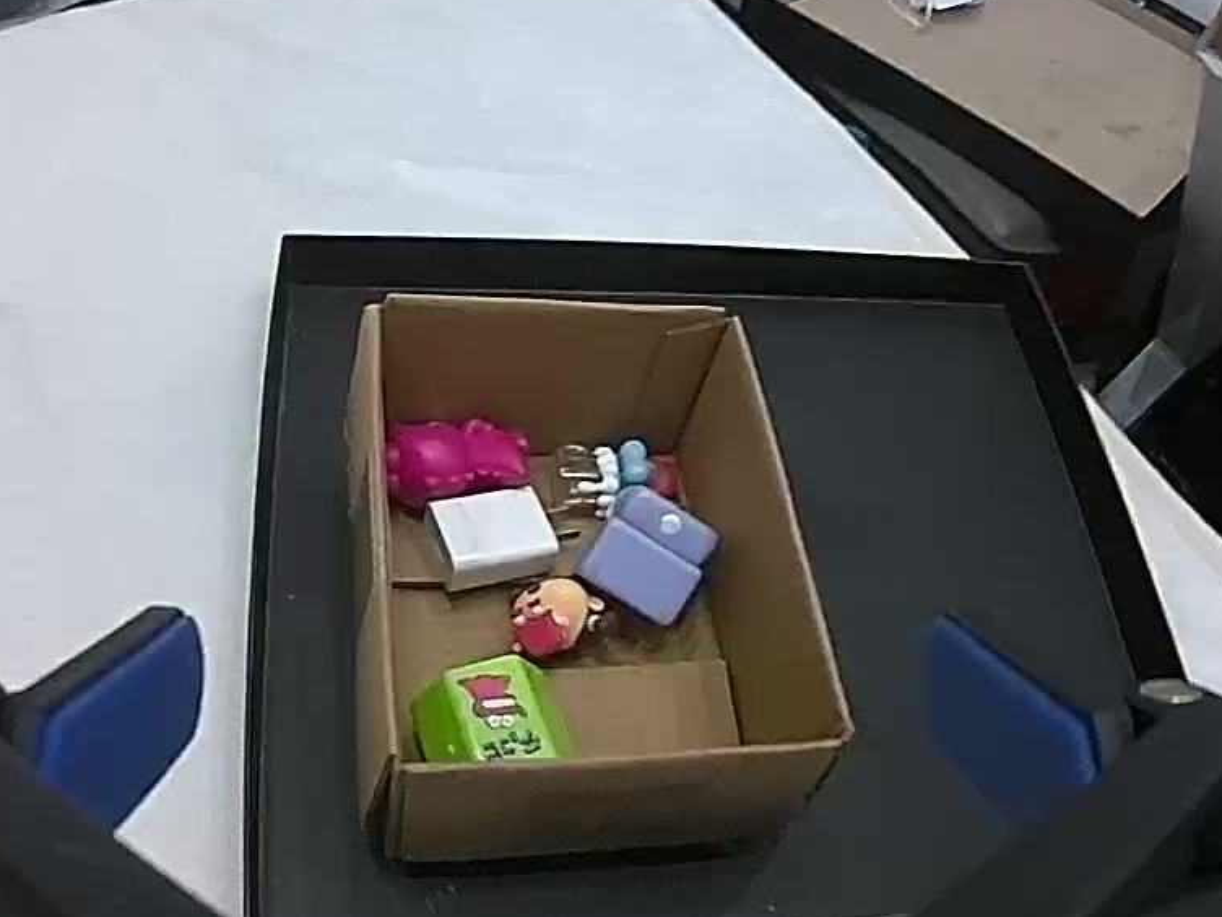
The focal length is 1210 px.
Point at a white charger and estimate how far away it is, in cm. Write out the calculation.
Position in the image: (496, 537)
Opposite edges: (434, 550), (552, 527)
Apparent span = √((552 - 434)² + (550 - 527)²) = 120 px
Physical span ≈ 5.0 cm
Distance from the camera = focal length × physical span / apparent span = 1210 × 5.0 / 120 = 50.4 cm
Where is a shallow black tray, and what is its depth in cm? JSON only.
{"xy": [941, 456], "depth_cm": 59.6}
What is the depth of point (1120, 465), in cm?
60.8
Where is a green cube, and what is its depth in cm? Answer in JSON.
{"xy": [496, 716], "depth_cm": 40.3}
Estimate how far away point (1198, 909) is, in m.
0.060
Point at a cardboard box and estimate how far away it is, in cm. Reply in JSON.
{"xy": [585, 564], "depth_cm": 47.0}
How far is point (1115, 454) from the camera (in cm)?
61.2
